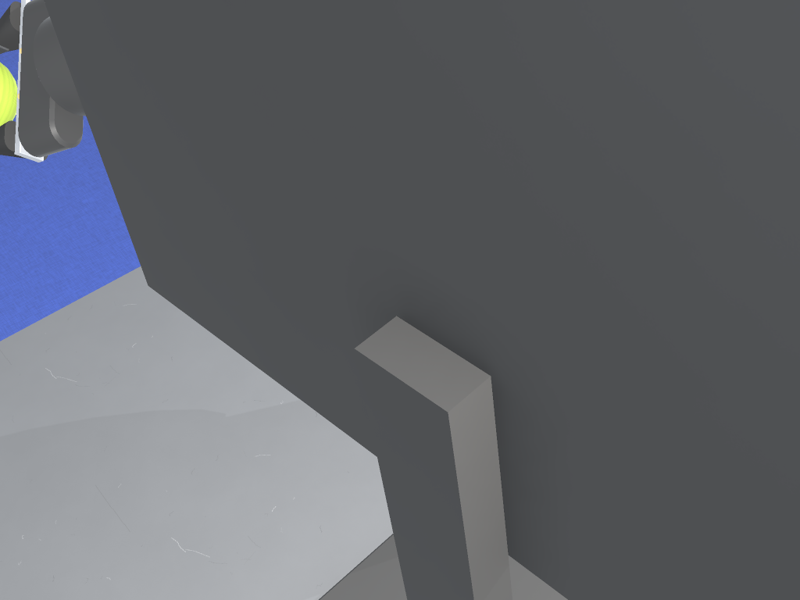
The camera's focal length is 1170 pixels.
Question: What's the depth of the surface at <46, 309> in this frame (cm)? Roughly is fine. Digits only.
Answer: 211

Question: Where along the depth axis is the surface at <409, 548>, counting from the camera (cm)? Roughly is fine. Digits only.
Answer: 58

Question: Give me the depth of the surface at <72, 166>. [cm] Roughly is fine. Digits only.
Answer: 242

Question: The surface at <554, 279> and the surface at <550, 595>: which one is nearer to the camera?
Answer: surface at <554, 279>

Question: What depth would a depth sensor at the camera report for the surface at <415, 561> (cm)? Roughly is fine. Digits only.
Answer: 59

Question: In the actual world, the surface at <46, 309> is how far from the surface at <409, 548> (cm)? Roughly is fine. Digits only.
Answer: 166

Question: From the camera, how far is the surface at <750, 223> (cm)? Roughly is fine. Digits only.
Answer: 32

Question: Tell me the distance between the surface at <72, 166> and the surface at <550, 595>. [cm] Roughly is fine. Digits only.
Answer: 194

